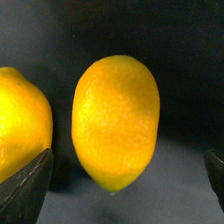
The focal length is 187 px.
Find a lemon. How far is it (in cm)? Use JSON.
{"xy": [115, 121], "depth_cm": 9.4}
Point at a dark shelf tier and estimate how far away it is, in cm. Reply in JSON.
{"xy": [196, 56], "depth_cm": 14.5}
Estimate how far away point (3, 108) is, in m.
0.094
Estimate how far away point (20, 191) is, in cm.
7.1
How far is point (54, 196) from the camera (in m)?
0.132
